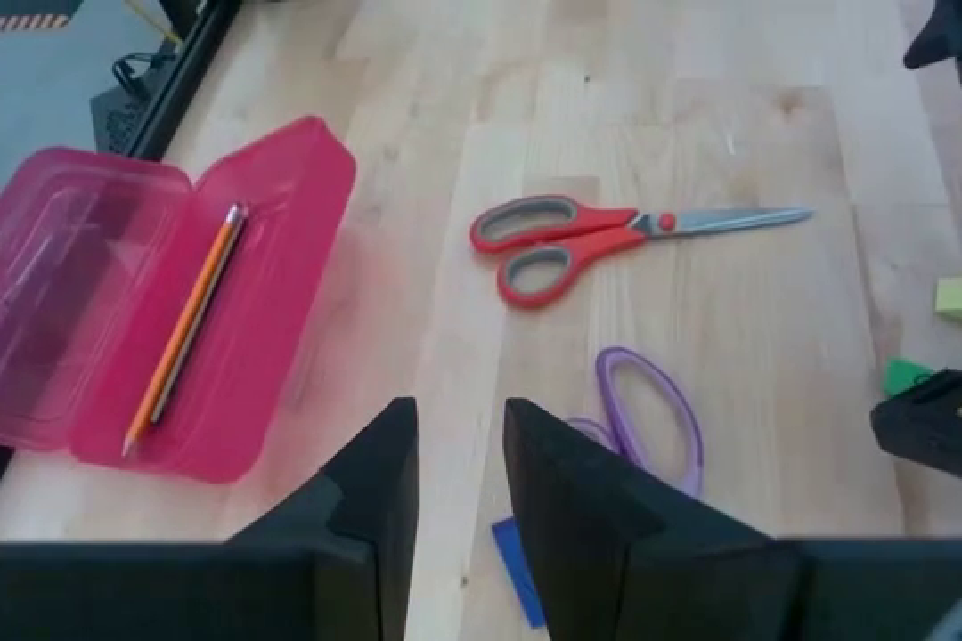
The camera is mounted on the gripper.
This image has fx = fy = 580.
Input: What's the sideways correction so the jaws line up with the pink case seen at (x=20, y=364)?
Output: 27.1 cm to the left
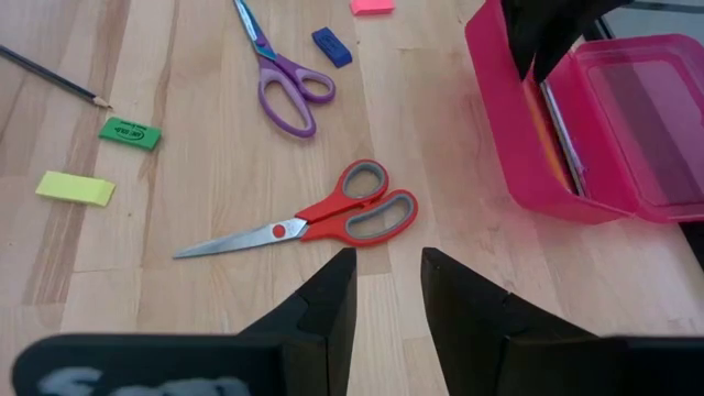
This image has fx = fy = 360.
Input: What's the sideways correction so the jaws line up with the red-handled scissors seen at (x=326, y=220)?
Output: 3.3 cm to the left
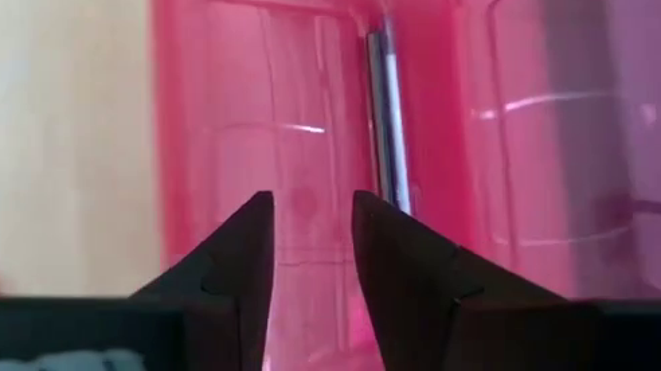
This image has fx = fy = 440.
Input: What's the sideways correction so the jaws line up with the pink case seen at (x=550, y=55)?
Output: 13.5 cm to the right
